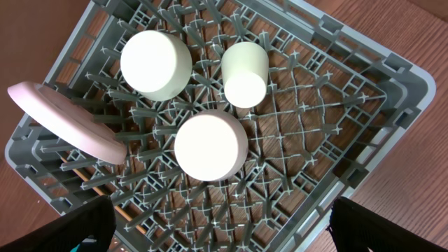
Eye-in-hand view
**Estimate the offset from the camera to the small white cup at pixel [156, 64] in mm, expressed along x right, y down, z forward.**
(-103, -96, 355)

